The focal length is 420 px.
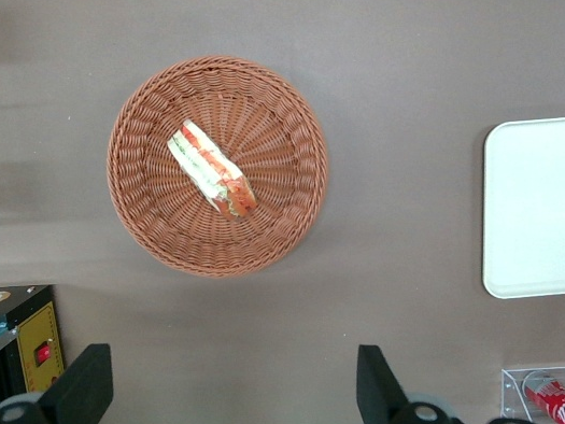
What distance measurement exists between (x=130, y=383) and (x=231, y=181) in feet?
1.33

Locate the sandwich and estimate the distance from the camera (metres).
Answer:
(210, 167), 0.502 metres

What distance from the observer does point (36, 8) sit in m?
0.57

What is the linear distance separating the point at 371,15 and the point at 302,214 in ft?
0.95

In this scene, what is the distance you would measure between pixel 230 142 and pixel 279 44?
0.15 meters

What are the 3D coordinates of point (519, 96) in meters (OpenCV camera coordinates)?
(0.337, -0.165, 0.605)

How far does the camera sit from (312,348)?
66.2 centimetres

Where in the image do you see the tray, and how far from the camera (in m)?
(548, 206), 0.631 m

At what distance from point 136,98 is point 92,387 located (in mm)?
475

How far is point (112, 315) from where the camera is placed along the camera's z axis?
64.4 cm

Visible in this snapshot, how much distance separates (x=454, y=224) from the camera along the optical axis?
2.083ft

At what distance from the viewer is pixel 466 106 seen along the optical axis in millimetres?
606

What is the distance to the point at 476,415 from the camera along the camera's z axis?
68.9 centimetres

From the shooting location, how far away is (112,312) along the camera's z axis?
643mm

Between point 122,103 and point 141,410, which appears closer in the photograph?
point 122,103

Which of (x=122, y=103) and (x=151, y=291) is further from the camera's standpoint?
(x=151, y=291)

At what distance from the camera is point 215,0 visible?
1.877ft

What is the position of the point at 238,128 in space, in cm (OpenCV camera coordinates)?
(-6.3, -11.7, 58.9)
